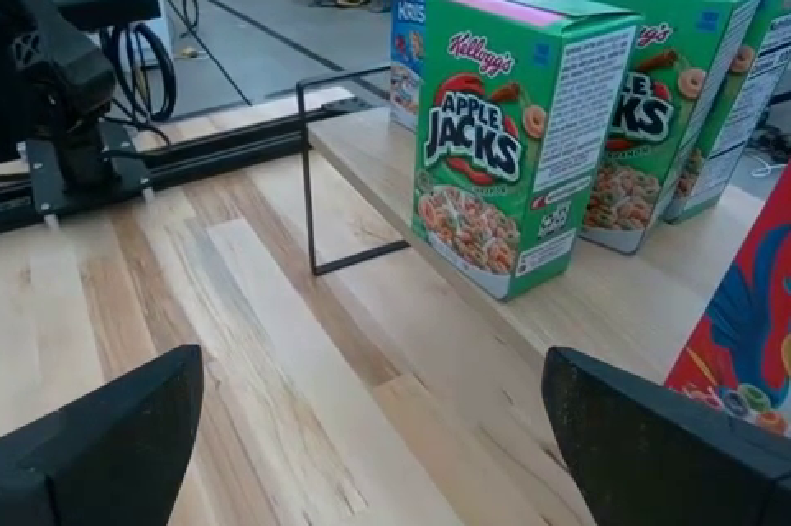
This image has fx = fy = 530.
The gripper should point straight at the green box at (x=775, y=48). How far must it move in each in-plane direction?
Right 19.4 centimetres and up 7.0 centimetres.
Is the red box at (x=760, y=365) less than 7 centimetres from the gripper's fingertips? Yes or no?
No.
Is the gripper going to be short of the green box at (x=775, y=48) even after moving 7 centimetres in the direction it points? Yes or no?
Yes.
